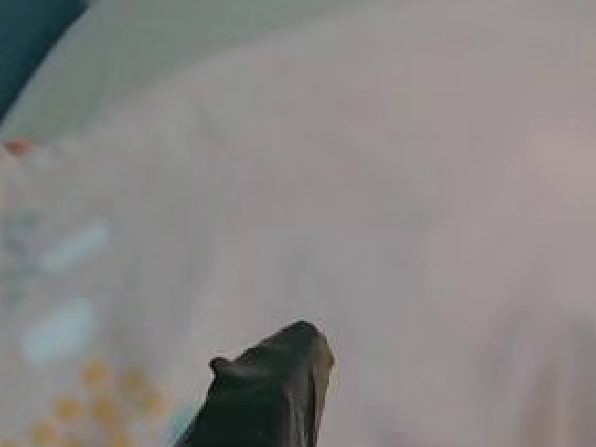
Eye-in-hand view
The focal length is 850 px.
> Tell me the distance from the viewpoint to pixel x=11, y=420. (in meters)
0.252 m
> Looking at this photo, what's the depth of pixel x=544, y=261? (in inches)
8.7 in
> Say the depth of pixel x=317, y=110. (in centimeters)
30.5 cm
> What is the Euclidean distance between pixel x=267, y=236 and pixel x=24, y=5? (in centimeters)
70.1 cm
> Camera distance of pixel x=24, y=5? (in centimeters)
87.8 cm
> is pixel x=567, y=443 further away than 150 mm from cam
yes
